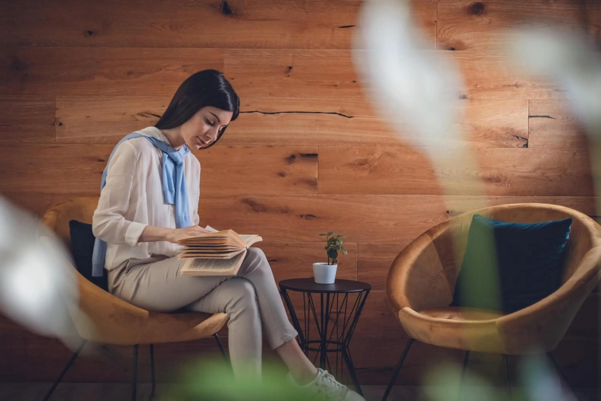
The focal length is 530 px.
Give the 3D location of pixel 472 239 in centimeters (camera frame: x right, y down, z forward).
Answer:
(69, 15, 212)

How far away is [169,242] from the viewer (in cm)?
189

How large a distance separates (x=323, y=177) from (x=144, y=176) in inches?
35.3

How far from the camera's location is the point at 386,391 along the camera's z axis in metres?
2.04

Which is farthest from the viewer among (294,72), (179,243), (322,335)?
(294,72)

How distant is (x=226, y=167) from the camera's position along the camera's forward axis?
7.97 feet

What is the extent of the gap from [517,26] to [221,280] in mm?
1806

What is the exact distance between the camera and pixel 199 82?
190 centimetres

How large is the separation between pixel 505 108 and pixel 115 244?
5.93 feet

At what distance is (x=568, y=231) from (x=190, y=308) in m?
1.38

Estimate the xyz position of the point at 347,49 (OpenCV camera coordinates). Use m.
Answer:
(0.22, -0.69, 2.44)

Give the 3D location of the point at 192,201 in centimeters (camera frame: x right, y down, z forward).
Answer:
(-43, 1, 211)

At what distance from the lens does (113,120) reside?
241 centimetres

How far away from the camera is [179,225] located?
6.39ft

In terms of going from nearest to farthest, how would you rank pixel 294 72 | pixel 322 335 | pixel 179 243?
1. pixel 179 243
2. pixel 322 335
3. pixel 294 72

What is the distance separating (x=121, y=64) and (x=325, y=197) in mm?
1110

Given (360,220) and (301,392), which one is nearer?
(301,392)

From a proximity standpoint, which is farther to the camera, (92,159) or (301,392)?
(92,159)

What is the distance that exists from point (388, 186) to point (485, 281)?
0.65 m

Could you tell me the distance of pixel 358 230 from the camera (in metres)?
2.45

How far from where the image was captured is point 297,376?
1.74 metres

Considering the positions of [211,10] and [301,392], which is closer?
[301,392]

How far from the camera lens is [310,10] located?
243 centimetres
